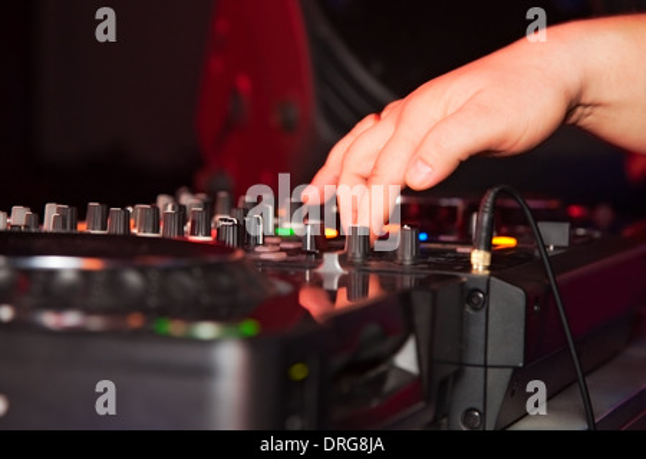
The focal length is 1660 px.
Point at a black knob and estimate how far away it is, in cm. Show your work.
Location: (408, 245)
Endpoints: (406, 263), (409, 227)
Apparent size = √((409 - 406)² + (263 - 227)²) = 36 px
Actual size ≈ 1.8 cm
Distance = focal length · actual size / apparent size = 1660 · 1.8 / 36 = 83.0 cm
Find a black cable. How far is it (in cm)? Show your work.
Location: (485, 245)
Endpoints: (488, 191), (595, 429)
Apparent size = √((595 - 488)² + (429 - 191)²) = 261 px
Actual size ≈ 13.5 cm
Distance = focal length · actual size / apparent size = 1660 · 13.5 / 261 = 85.9 cm
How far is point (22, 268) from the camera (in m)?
0.67
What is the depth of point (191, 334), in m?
0.63
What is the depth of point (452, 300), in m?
0.79
